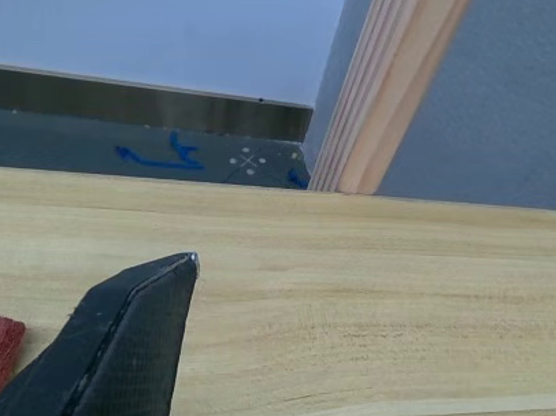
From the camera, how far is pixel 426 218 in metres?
0.244

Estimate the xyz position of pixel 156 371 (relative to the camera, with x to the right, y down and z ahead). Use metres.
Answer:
(-0.018, 0.025, 0.084)

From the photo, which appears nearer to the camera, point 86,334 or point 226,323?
point 86,334

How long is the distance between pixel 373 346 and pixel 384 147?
4.61 inches

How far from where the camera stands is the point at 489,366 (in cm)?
19.8

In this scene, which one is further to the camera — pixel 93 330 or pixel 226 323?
pixel 226 323

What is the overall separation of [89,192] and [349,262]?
0.107m

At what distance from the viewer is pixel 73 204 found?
216 millimetres

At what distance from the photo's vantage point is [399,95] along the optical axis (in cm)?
24.4

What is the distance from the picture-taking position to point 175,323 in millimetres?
96

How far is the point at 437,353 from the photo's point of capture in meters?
0.198

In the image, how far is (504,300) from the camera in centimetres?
21.9

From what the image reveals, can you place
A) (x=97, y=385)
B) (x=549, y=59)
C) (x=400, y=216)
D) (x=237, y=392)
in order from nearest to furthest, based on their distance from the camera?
(x=97, y=385) → (x=237, y=392) → (x=400, y=216) → (x=549, y=59)

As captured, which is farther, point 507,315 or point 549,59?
point 549,59

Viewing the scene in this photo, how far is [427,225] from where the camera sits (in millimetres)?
241

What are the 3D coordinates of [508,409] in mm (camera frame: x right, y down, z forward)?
(85, 74, 188)

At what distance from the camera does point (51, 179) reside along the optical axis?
0.727 feet

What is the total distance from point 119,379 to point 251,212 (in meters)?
0.157

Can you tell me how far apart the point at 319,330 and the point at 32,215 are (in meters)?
0.116

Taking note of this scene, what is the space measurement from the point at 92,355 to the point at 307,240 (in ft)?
0.518

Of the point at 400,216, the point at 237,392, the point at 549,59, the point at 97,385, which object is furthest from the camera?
the point at 549,59

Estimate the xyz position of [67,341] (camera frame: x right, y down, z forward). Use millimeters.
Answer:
(-27, 17, 72)

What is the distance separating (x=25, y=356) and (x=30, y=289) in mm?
25
